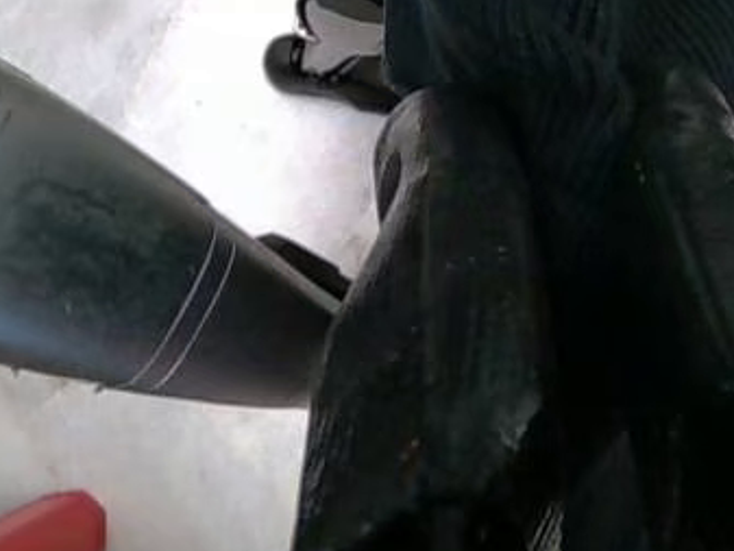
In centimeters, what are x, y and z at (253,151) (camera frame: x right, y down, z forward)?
(-10.8, -12.1, 85.4)

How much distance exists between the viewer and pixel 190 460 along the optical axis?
0.860m

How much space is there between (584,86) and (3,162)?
0.224 meters

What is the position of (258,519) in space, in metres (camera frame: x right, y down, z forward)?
(-0.096, 0.220, 0.842)

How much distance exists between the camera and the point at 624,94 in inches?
2.74

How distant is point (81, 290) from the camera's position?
0.927 feet

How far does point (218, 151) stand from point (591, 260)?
0.816m

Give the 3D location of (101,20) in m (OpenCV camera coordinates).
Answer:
(-0.268, -0.259, 0.894)

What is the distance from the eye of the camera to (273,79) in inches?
33.37

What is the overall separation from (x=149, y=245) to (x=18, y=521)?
1.902 feet

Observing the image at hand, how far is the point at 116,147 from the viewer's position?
29.3 cm

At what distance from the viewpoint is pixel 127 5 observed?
2.923 ft

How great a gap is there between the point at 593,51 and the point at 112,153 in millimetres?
244

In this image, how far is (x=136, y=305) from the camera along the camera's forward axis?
29.8 centimetres

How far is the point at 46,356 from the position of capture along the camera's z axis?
0.959 feet

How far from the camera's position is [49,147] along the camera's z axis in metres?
0.269
